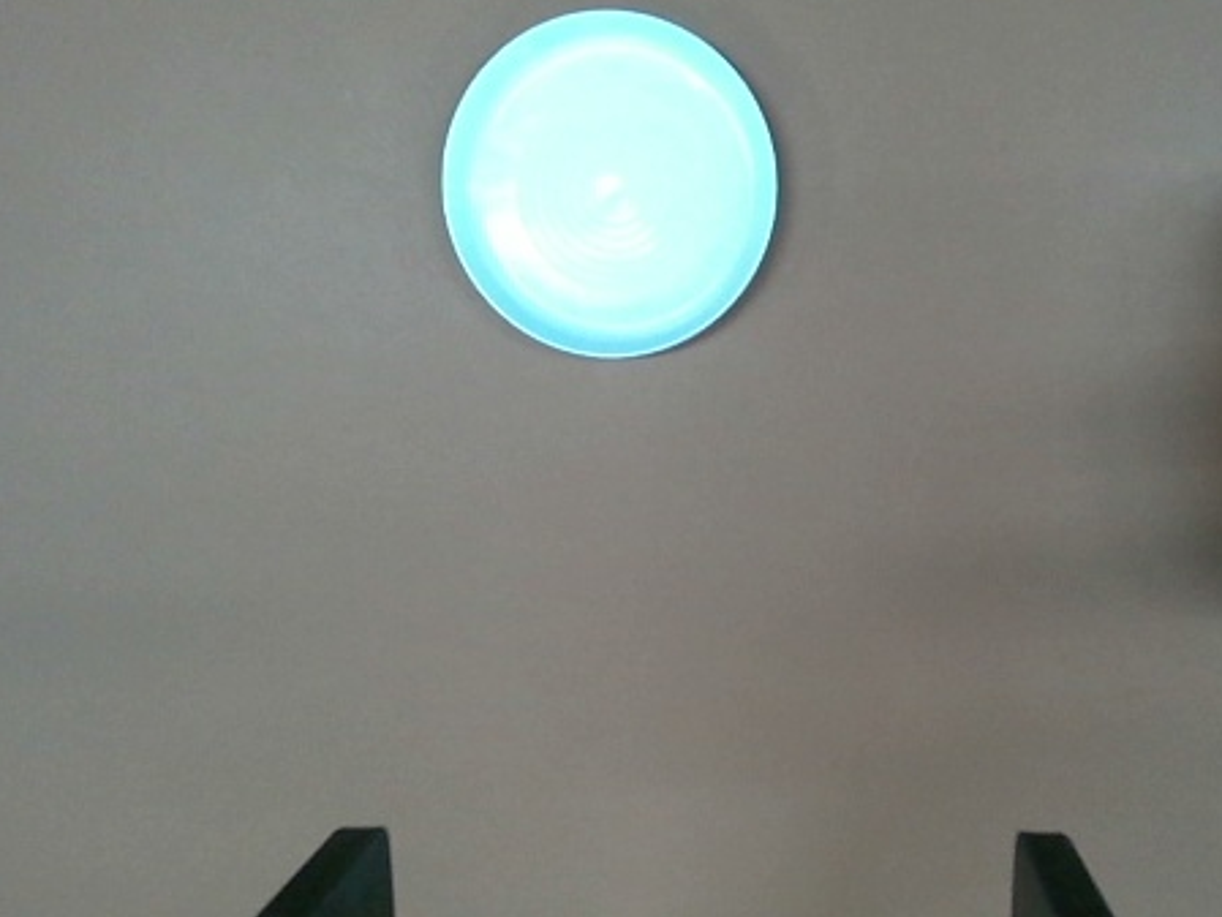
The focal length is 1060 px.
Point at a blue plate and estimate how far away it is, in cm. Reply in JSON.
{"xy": [611, 161], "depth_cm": 58.8}
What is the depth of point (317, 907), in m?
0.126
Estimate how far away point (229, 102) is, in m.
0.595
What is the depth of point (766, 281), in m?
0.603
